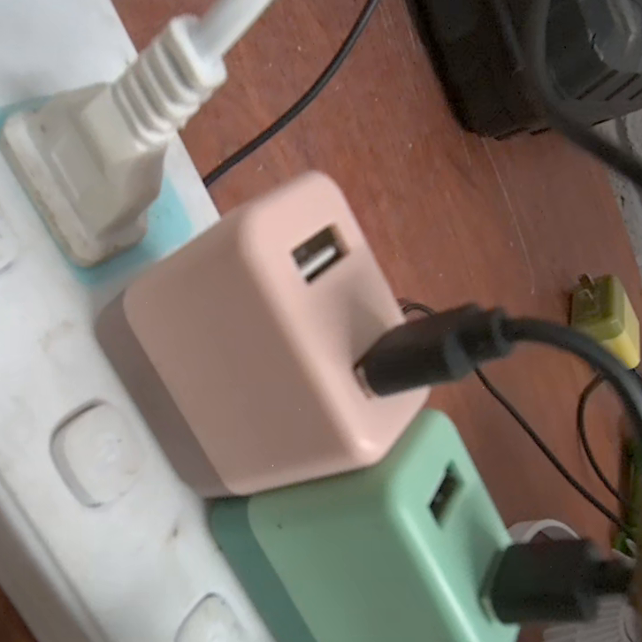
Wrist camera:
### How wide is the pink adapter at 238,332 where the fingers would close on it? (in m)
Approximately 0.049m

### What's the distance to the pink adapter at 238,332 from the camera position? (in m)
Approximately 0.093m

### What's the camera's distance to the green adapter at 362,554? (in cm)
Approximately 9.2cm

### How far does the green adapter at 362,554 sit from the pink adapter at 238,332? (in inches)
Approximately 1.5in

